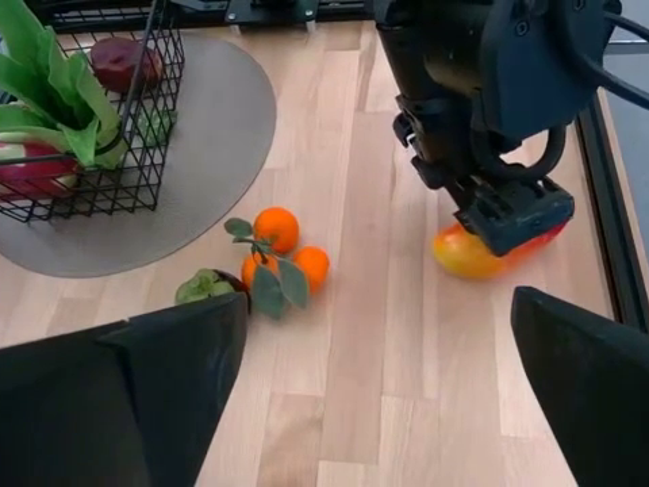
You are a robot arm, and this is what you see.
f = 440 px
Give me the depth of the point at <513, 104>. Tell me briefly.
Answer: Somewhere near 19.9 centimeters.
How far from the camera would you say the point at <253, 20> is? Tell me briefly.
Answer: It's about 58.1 centimeters away.
How far away from the viewer does the point at <383, 359> sit? Tell me briefly.
Answer: Estimated at 37.1 centimeters.
is the camera less than 60 centimeters away from the point at <315, 300>
True or false?
Answer: True.
